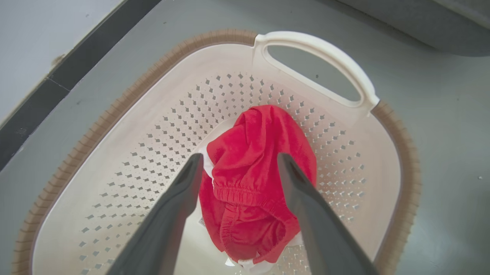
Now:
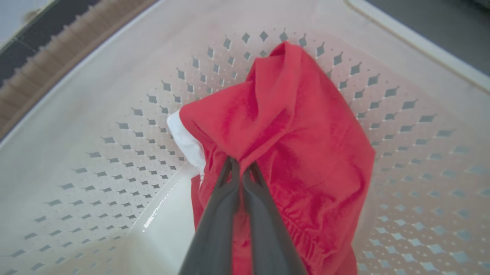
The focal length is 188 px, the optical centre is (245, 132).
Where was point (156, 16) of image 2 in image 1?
[187, 62]
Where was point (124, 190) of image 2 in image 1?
[161, 172]
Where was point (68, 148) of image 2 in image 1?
[137, 139]
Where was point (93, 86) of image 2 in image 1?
[154, 102]
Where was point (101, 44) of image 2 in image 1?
[160, 80]
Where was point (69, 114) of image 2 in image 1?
[141, 119]
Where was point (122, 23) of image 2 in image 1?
[171, 68]
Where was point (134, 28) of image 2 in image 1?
[176, 69]
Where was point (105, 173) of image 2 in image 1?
[151, 158]
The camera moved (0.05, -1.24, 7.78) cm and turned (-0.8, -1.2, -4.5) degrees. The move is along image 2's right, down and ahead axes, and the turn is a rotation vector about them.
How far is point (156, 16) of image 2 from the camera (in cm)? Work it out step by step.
In image 1: (187, 62)
Lens distortion: small
Corrected for the turn = (187, 62) rotated by (0.8, 1.2, 4.5) degrees = (197, 55)
Parallax in x = 197 − 156 = 41 px
Pixels from centre = 197 − 245 = -48 px
Depth = (focal length × move right − pixels from centre × move ahead) ÷ parallax = (188 × 0.05 − (-48) × 7.78) ÷ 41 = (9.4 − (-373.44)) ÷ 41 = 382.84 ÷ 41 = 9.3 cm
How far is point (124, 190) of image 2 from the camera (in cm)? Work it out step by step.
In image 1: (161, 172)
Lens distortion: small
Corrected for the turn = (161, 172) rotated by (0.8, 1.2, 4.5) degrees = (163, 162)
Parallax in x = 163 − 124 = 39 px
Pixels from centre = 163 − 245 = -82 px
Depth = (focal length × move right − pixels from centre × move ahead) ÷ parallax = (188 × 0.05 − (-82) × 7.78) ÷ 39 = (9.4 − (-637.96)) ÷ 39 = 647.36 ÷ 39 = 16.6 cm
